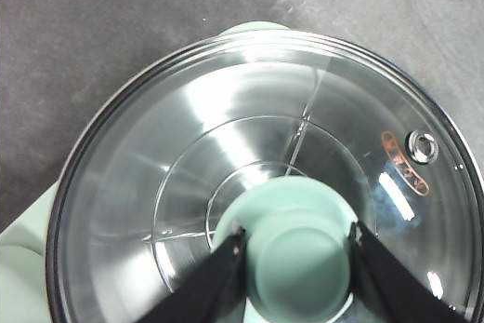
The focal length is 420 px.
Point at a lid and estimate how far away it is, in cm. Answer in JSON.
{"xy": [237, 112], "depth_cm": 17.5}
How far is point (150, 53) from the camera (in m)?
0.29
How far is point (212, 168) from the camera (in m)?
0.19
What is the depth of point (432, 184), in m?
0.16
